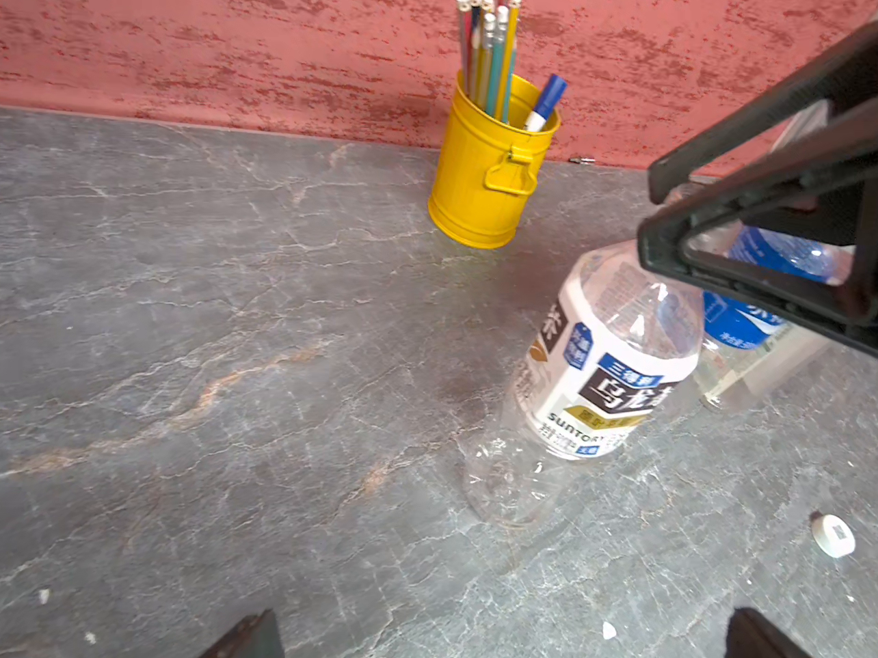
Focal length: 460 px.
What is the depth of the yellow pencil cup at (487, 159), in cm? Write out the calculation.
Real span ≈ 8.7 cm
Edges: (441, 149), (539, 171)
Apparent span = √((539 − 441)² + (171 − 149)²) = 100 px
Depth = focal length × real span ÷ apparent span = 460 × 8.7 ÷ 100 = 40.0 cm
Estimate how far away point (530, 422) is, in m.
0.221
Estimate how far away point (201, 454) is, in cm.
26.5
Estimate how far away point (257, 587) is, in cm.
23.8
